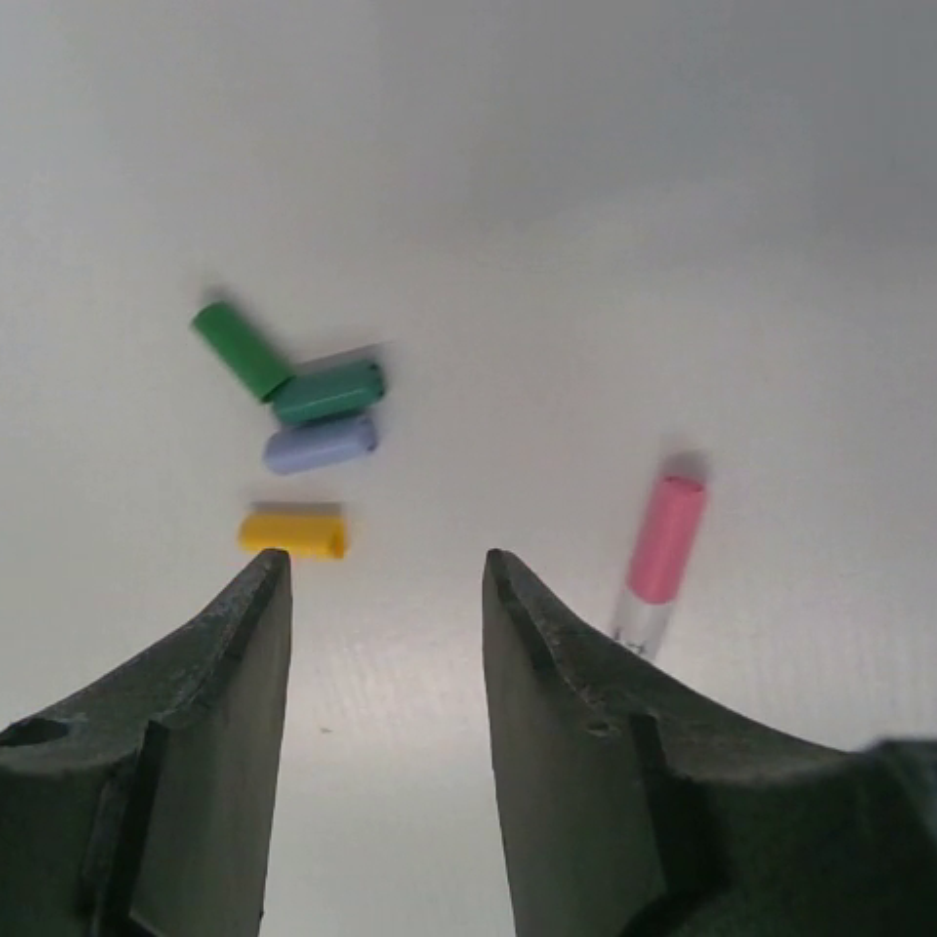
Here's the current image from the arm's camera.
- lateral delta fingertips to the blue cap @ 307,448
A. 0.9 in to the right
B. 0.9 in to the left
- B
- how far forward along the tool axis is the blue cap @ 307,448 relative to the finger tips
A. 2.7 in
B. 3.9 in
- A
